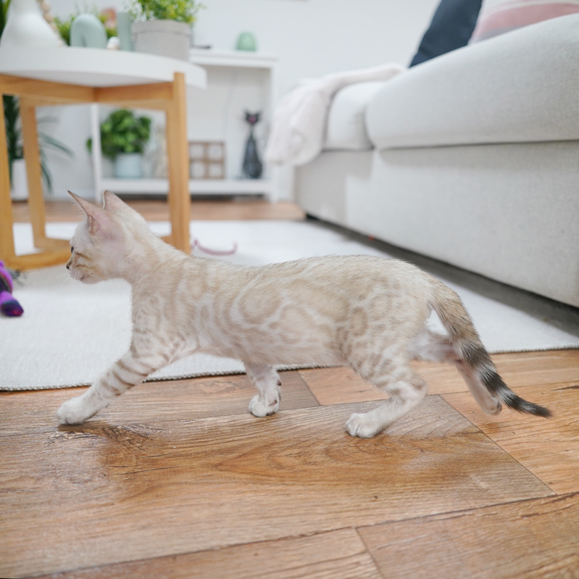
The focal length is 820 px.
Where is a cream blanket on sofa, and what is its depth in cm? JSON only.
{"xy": [313, 114], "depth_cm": 287.5}
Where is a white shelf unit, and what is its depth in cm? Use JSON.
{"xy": [212, 125], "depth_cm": 420.8}
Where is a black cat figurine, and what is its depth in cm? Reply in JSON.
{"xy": [251, 149], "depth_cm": 414.9}
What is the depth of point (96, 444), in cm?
156.3
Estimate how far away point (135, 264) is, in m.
1.63
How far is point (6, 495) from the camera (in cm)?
147.0
